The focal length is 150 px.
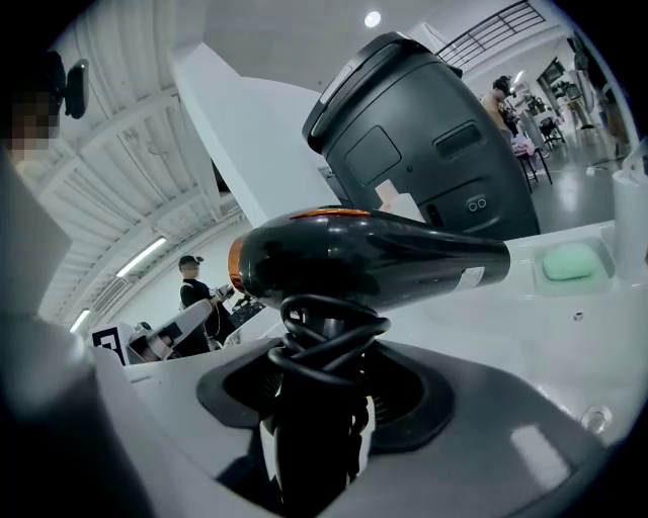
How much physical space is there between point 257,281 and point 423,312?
0.366 metres

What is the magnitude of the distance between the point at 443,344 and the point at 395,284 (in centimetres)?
25.6

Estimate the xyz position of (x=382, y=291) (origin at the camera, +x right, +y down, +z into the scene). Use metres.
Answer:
(0.039, 0.020, 0.095)

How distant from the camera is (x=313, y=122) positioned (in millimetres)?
379

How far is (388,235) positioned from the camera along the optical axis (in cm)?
8.9

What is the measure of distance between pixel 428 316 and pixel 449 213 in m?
0.271

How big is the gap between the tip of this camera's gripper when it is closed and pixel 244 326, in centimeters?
90.6

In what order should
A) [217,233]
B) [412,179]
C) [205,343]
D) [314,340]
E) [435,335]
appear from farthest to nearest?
[217,233], [412,179], [435,335], [205,343], [314,340]

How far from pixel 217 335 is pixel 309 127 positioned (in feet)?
6.008

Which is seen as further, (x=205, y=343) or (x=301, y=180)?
(x=301, y=180)

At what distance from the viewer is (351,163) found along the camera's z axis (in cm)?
44.0

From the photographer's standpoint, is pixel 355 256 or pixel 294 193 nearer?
pixel 355 256

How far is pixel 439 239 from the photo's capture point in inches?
3.47

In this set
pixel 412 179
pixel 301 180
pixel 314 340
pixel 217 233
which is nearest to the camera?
pixel 314 340

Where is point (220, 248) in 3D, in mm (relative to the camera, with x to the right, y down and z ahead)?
(-2514, -328, 3333)

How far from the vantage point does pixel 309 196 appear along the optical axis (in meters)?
0.442

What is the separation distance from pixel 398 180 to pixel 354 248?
41.2 cm

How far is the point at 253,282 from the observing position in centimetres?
10.0

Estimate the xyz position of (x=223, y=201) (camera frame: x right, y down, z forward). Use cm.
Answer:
(-199.7, -120.5, 263.7)

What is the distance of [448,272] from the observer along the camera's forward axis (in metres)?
0.091

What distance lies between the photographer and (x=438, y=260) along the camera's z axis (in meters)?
0.088

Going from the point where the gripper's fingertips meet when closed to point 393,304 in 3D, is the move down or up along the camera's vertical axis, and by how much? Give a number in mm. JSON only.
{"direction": "up", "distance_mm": 23}

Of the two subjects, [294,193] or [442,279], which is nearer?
[442,279]

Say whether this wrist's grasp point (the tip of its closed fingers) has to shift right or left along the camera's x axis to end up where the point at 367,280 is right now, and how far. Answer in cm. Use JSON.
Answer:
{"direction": "right", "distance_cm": 3.5}

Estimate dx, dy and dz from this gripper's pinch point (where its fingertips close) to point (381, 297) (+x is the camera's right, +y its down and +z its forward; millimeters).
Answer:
(46, -29, -10)

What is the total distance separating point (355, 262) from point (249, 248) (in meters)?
0.072

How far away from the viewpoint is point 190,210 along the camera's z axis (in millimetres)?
2436
